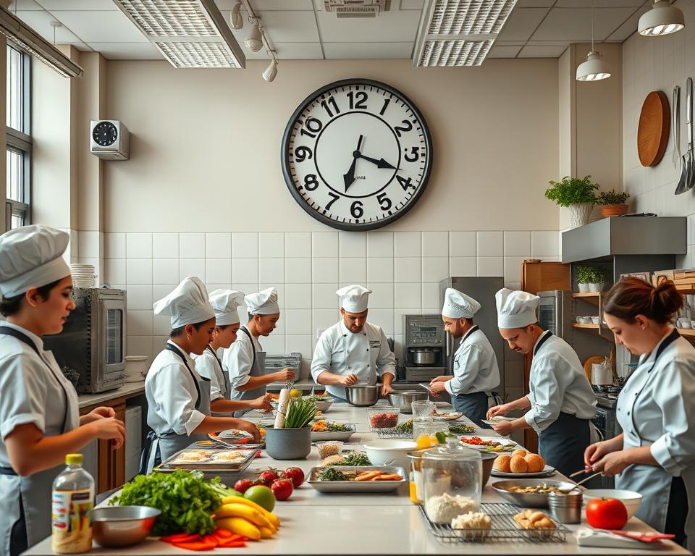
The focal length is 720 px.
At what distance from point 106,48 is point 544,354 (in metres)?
4.44

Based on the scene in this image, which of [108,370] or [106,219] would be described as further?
[106,219]

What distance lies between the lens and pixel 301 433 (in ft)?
9.23

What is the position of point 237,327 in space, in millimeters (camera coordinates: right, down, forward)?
(-654, 294, 4277)

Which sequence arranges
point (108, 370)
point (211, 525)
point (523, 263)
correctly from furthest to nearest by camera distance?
point (523, 263) > point (108, 370) > point (211, 525)

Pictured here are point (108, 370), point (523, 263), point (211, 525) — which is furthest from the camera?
point (523, 263)

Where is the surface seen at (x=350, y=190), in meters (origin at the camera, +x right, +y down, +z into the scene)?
(0.03, -0.75, 6.12)

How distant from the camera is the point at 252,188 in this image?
6.19m

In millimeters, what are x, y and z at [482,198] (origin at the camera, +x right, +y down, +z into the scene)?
(1151, -676, 6156)

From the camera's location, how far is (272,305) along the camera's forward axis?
505 centimetres

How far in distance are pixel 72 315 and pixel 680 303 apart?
3.94 m

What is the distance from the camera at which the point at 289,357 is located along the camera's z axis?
589cm

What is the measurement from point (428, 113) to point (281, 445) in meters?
4.05

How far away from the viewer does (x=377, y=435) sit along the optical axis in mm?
3365

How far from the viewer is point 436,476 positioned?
2025mm

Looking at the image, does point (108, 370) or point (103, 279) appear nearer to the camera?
point (108, 370)

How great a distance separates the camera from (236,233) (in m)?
6.17

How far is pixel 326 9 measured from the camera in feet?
16.1

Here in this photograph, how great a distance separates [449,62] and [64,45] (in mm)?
3112

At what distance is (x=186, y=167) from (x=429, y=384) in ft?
9.05

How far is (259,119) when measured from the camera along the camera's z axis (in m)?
6.19

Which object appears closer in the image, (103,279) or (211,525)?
(211,525)

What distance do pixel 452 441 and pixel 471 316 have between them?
2.57 metres
